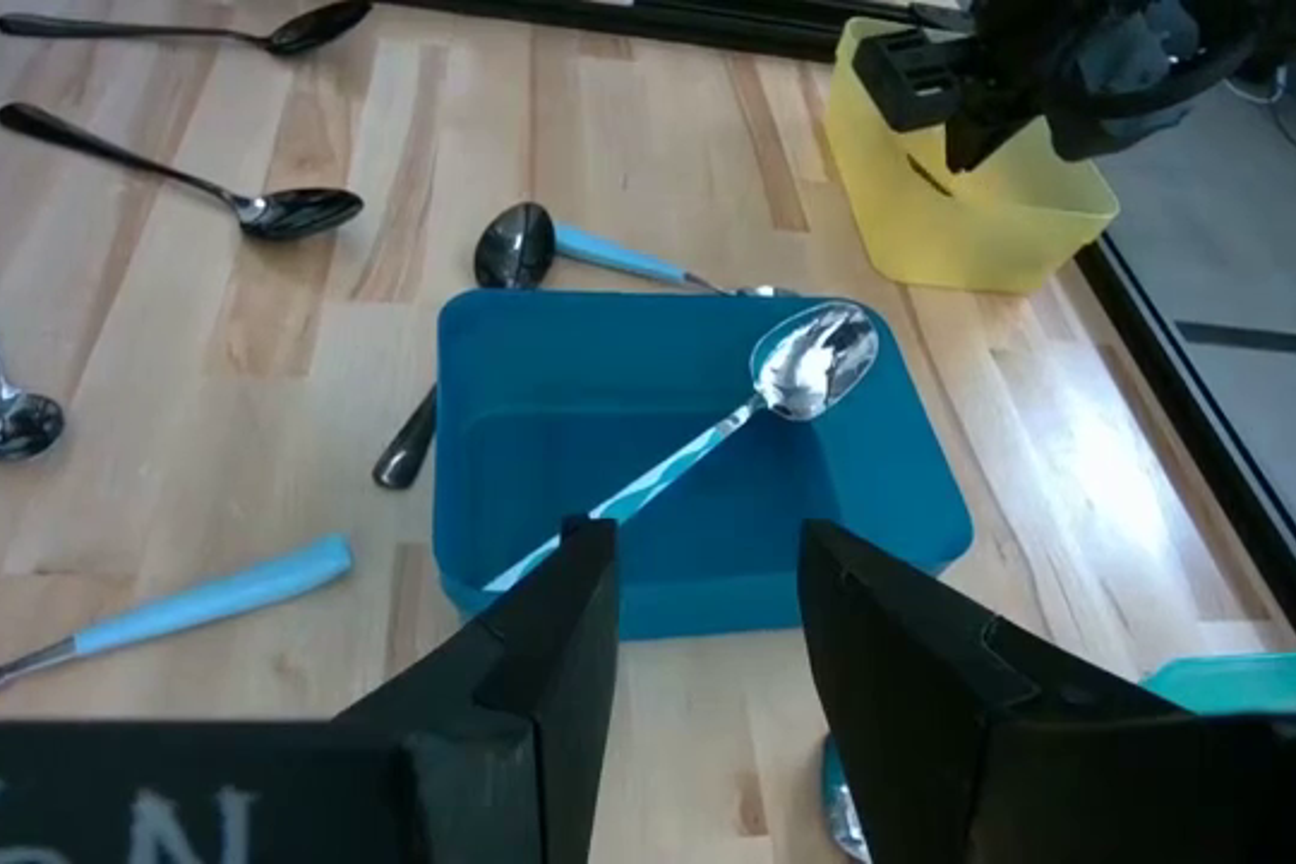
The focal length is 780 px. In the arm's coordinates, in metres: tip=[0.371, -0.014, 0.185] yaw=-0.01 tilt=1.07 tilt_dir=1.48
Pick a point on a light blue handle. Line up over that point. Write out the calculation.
Light blue handle: pixel (277, 579)
Going straight down, the gripper lands at: (591, 856)
Error right in the picture ~ -0.118 m
Error up in the picture ~ 0.081 m
Picture right, in the arm's axes = (cos(yaw), sin(yaw)) = (cos(-0.01), sin(-0.01)) = (1.000, -0.010)
Picture up, in the arm's axes = (-sin(yaw), cos(yaw)) = (0.010, 1.000)
Move = error right * picture right + error up * picture up = -0.118 * (1.000, -0.010) + 0.081 * (0.010, 1.000) = (-0.117, 0.082) m
Target = tip + move = (0.371, -0.014) + (-0.117, 0.082) = (0.254, 0.068) m
Distance to move = sqrt((-0.117)**2 + 0.082**2) = 0.143 m
Lined up to begin with (within 0.02 m)? 0.143 >= 0.02, so no
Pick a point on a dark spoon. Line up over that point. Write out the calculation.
Dark spoon: pixel (517, 248)
Going straight down, the gripper lands at: (591, 856)
Error right in the picture ~ -0.055 m
Error up in the picture ~ 0.255 m
Picture right, in the arm's axes = (cos(yaw), sin(yaw)) = (cos(-0.01), sin(-0.01)) = (1.000, -0.010)
Picture up, in the arm's axes = (-sin(yaw), cos(yaw)) = (0.010, 1.000)
Move = error right * picture right + error up * picture up = -0.055 * (1.000, -0.010) + 0.255 * (0.010, 1.000) = (-0.052, 0.256) m
Target = tip + move = (0.371, -0.014) + (-0.052, 0.256) = (0.319, 0.242) m
Distance to move = sqrt((-0.052)**2 + 0.256**2) = 0.261 m
Lined up to begin with (within 0.02 m)? 0.261 >= 0.02, so no
